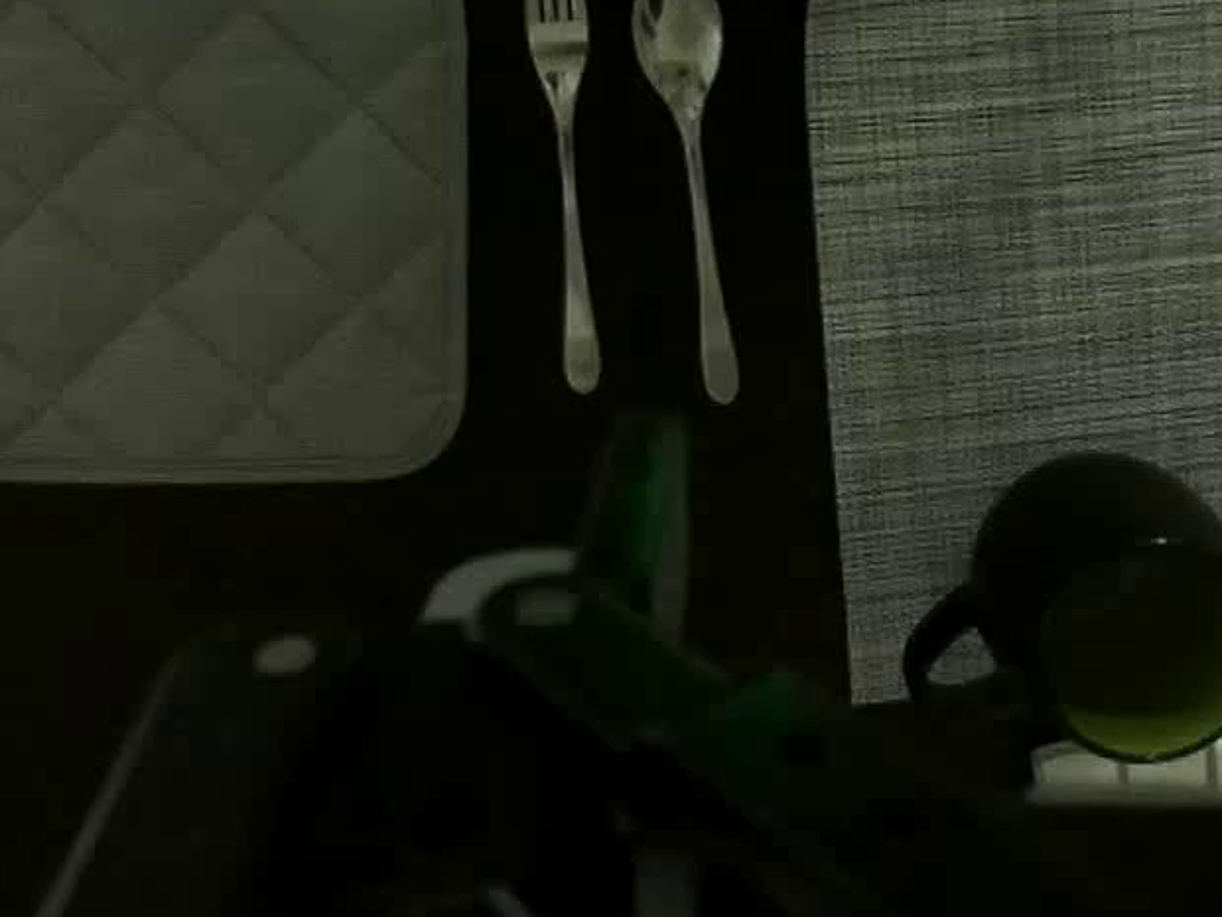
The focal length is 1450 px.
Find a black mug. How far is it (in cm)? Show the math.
Pixel: (1116, 608)
Endpoints: (1055, 735), (1154, 467)
Size in pixels = sqrt((1154 - 1055)**2 + (735 - 467)**2) = 286 px
Real size ~ 10.8 cm
Depth = focal length * real size / size in pixels = 1450 * 10.8 / 286 = 54.8 cm
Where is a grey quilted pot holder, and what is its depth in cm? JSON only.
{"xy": [162, 89], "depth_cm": 52.9}
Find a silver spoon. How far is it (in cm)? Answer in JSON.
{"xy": [671, 6], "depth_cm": 53.0}
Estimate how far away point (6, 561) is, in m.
0.56
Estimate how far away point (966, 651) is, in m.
0.62
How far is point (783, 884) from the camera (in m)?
0.08
